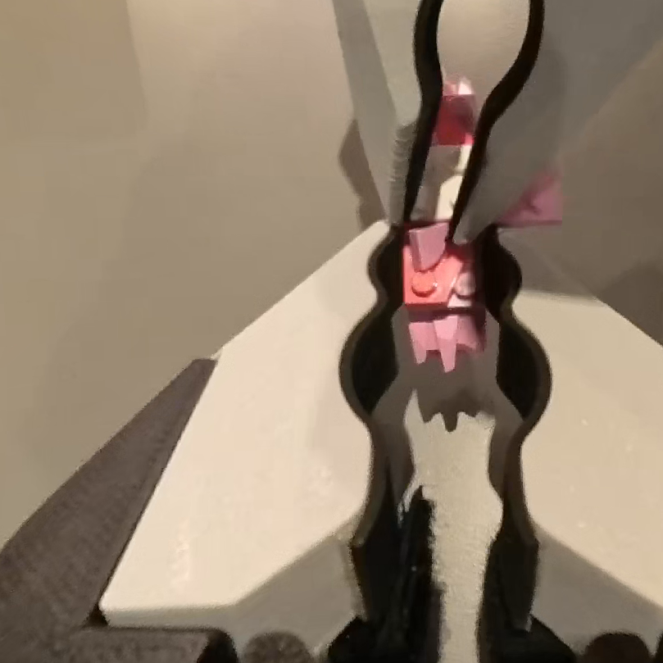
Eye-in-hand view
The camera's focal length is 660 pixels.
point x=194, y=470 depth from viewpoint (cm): 8.3
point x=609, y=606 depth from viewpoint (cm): 6.3
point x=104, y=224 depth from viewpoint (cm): 21.0
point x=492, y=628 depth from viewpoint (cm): 14.1
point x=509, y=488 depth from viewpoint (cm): 7.6
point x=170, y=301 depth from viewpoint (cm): 19.4
